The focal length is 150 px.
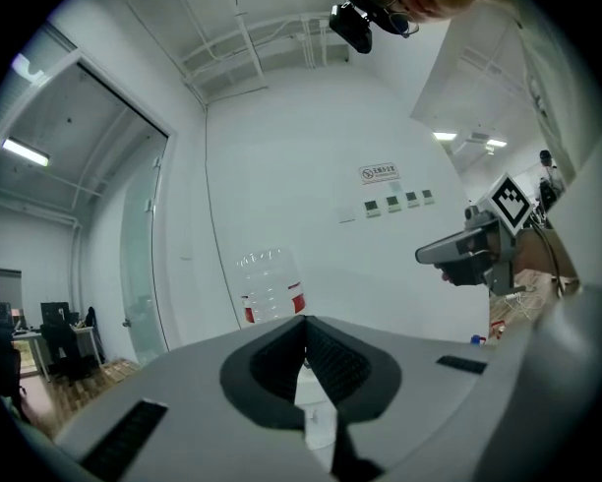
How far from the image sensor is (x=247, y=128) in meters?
0.98

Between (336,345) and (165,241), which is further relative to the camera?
(165,241)

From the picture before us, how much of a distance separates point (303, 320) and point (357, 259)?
0.71 metres

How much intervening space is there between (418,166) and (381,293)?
0.85 metres

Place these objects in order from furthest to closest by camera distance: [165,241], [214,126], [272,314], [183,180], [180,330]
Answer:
[214,126] > [183,180] > [165,241] > [180,330] > [272,314]

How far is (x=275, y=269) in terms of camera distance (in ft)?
1.63

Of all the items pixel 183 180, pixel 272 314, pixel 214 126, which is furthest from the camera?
pixel 214 126

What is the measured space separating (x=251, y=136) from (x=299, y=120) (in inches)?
14.93

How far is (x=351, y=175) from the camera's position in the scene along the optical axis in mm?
820

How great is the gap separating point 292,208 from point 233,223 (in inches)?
14.60

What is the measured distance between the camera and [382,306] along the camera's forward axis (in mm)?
686

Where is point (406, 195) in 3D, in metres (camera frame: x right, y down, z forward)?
(0.628, -0.275, 0.760)

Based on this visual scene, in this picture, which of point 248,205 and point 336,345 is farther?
point 248,205

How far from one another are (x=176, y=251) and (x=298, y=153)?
970mm

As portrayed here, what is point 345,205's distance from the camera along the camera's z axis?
79.6 centimetres

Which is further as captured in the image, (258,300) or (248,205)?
(248,205)

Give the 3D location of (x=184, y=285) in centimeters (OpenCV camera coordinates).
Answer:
(-69.2, 26.4, 72.7)

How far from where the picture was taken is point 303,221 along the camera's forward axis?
808 mm

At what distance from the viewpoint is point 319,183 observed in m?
0.83

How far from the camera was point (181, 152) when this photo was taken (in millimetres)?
845

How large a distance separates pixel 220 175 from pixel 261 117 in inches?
23.59

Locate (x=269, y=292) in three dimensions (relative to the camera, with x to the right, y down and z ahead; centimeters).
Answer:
(-10.6, 17.1, 46.9)

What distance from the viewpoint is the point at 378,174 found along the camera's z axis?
2.629 feet
